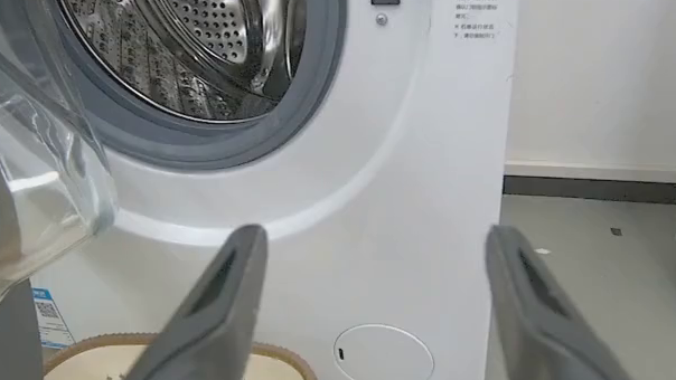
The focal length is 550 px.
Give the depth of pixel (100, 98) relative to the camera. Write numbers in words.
Twenty-three inches.
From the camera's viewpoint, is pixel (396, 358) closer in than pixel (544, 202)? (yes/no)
Yes.
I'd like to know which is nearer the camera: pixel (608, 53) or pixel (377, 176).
Pixel (377, 176).
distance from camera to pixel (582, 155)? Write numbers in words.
Thirty-eight inches.
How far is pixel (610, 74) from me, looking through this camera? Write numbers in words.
Thirty-five inches.
